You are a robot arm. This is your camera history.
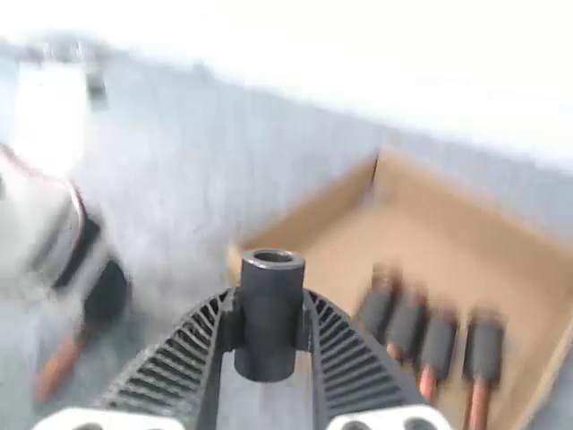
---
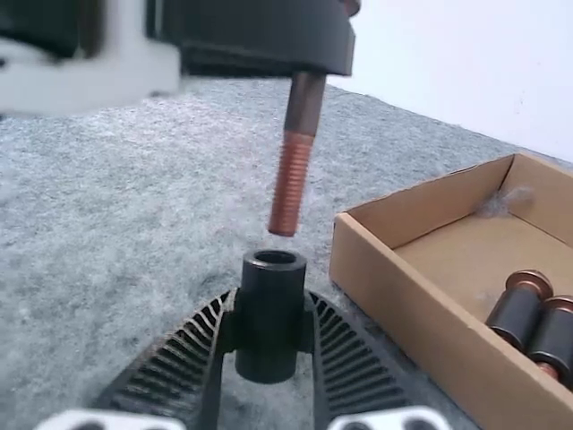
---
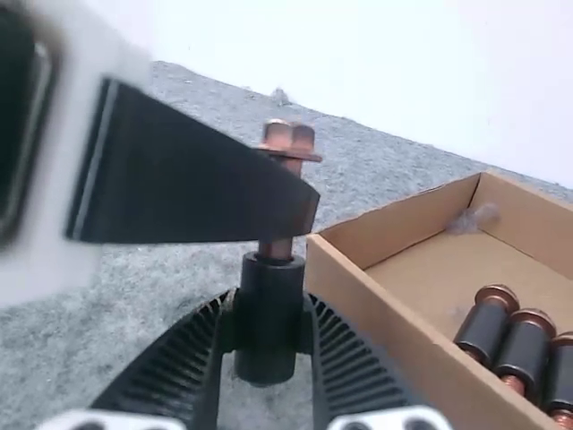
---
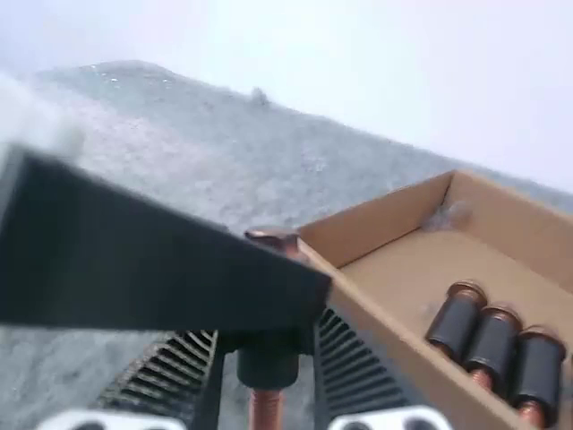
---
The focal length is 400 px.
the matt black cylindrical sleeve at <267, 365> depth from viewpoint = 11.7 cm.
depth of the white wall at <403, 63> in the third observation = 42.4 cm.
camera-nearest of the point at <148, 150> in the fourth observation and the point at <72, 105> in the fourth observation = The point at <148, 150> in the fourth observation.
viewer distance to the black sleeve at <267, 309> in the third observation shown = 11.5 cm.
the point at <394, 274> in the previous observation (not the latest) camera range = 24.1 cm.
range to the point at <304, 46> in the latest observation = 47.2 cm.
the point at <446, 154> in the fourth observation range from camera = 42.2 cm.
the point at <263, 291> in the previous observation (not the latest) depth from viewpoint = 11.5 cm.
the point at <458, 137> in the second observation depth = 39.6 cm.
